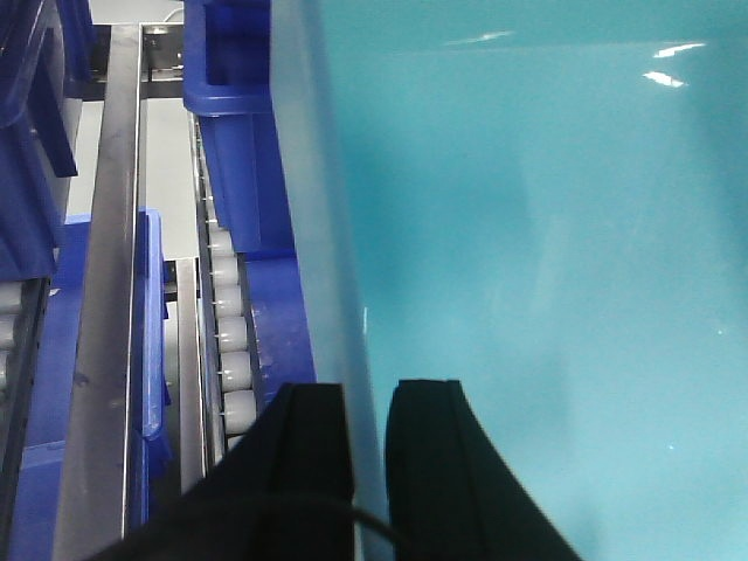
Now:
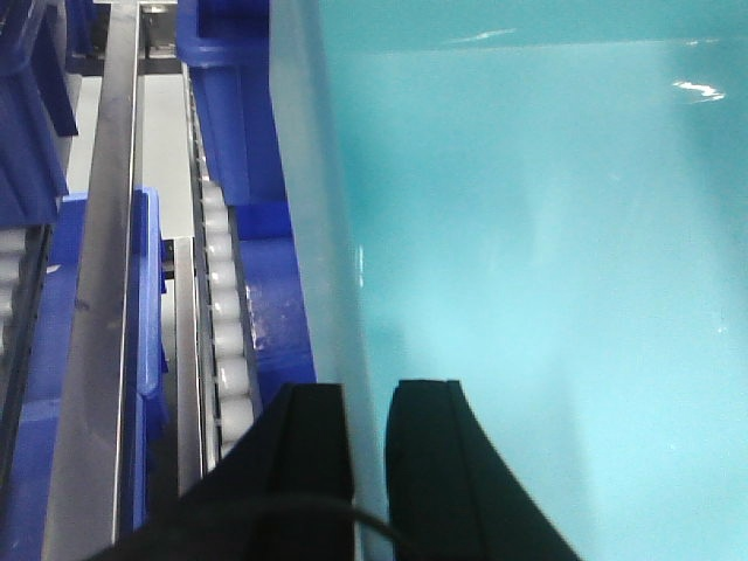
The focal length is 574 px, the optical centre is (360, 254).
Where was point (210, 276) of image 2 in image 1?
[217, 304]
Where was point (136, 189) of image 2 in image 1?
[141, 216]
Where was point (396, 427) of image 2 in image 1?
on the gripper
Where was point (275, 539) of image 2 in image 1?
on the gripper
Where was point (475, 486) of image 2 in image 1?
on the gripper
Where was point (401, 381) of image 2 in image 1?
on the gripper
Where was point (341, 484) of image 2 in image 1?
on the gripper
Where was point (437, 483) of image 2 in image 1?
on the gripper
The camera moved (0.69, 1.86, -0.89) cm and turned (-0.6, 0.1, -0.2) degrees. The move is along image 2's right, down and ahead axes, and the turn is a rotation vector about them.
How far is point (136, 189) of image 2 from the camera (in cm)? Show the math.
Match in image 1: (141, 216)
Lens distortion: small
With the camera's turn undone = (141, 216) rotated by (0.6, -0.1, 0.2) degrees = (140, 209)
Shift in y = 209 - 189 = 20 px
Pixels from centre = 209 - 254 = -45 px
Depth = (focal length * move down - pixels from centre * move ahead) / shift = (574 * 1.86 - (-45) * (-0.89)) / 20 = (1067.64 - 40.05) / 20 = 1027.59 / 20 = 51.4 cm
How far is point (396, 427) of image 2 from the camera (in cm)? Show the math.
Match in image 1: it moves with the camera, so can't triangulate
Depth by eye: about 9.5 cm
